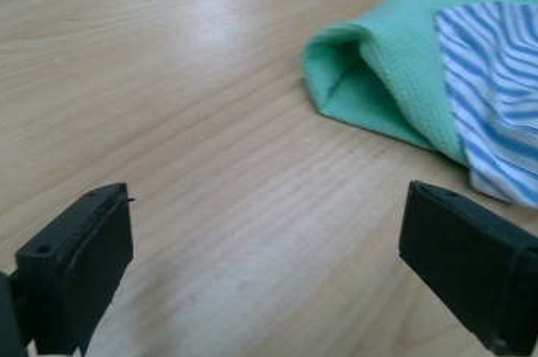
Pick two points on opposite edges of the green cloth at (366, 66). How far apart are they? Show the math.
Physical size: about 6.6 cm
Edge pixels: (303, 57), (442, 77)
Size in the image = sqrt((442 - 303)^2 + (77 - 57)^2) = 140 px
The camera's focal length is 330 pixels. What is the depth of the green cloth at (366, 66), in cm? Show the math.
Distance from the camera = focal length * physical size / size in the image = 330 * 6.6 / 140 = 15.6 cm
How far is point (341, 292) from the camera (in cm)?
12.2
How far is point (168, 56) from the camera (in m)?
0.182
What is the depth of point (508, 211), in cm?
14.0
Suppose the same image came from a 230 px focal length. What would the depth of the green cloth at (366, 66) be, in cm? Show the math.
Distance from the camera = focal length * physical size / size in the image = 230 * 6.6 / 140 = 10.8 cm
